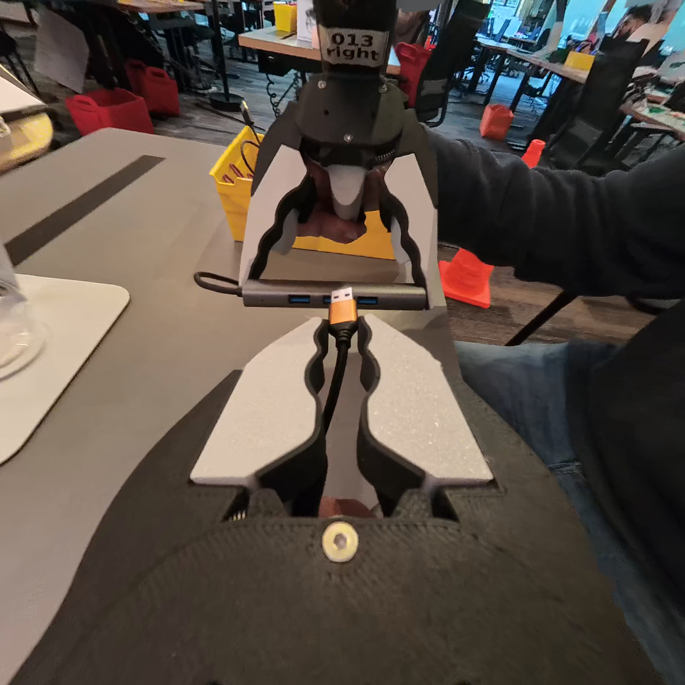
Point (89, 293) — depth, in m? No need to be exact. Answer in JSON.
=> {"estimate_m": 0.35}
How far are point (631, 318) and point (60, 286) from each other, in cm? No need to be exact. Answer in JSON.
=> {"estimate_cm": 245}
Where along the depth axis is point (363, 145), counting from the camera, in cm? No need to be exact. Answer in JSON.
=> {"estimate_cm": 19}
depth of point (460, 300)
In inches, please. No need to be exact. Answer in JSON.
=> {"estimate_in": 60}
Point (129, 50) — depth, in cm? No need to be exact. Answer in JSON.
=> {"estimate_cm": 249}
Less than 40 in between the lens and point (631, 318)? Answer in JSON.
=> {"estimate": false}
